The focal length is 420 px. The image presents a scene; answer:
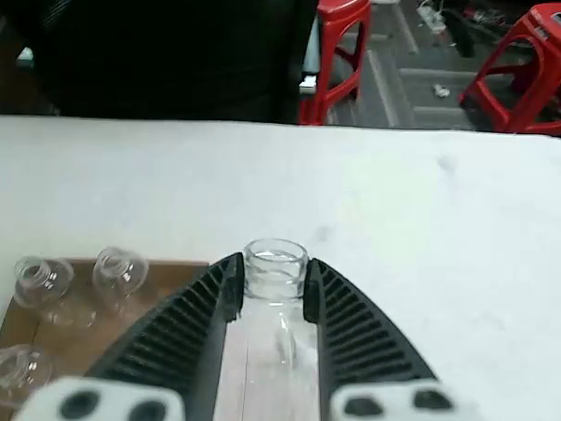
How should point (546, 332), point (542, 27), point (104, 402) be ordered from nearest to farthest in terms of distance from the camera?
point (104, 402) < point (546, 332) < point (542, 27)

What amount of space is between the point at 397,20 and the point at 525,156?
1707 millimetres

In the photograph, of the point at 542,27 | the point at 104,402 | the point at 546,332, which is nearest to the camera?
the point at 104,402

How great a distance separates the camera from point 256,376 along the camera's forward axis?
0.376 m

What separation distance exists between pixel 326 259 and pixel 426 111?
55.64 inches

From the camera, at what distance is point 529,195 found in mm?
513

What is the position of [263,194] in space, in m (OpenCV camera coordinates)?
(-0.020, -0.019, 0.491)

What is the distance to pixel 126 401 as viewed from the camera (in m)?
0.073

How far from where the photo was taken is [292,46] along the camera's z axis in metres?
0.712

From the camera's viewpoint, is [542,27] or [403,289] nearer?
[403,289]

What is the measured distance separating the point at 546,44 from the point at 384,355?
64.07 inches

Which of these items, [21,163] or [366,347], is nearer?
[366,347]

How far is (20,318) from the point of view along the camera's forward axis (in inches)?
13.97

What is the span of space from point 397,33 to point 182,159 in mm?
1755

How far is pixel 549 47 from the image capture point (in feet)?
4.412

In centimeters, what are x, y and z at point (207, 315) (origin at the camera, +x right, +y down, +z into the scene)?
(-1.8, 2.6, 10.5)

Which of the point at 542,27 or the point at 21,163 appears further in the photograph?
the point at 542,27

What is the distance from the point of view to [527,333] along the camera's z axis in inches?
16.20

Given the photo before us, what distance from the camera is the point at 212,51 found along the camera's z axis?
25.92 inches

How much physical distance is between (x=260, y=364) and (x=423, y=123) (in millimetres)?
1462

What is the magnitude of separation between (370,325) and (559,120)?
1880 millimetres

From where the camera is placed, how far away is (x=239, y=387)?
370mm

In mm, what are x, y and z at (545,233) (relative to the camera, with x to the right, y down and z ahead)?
(308, 26, 482)
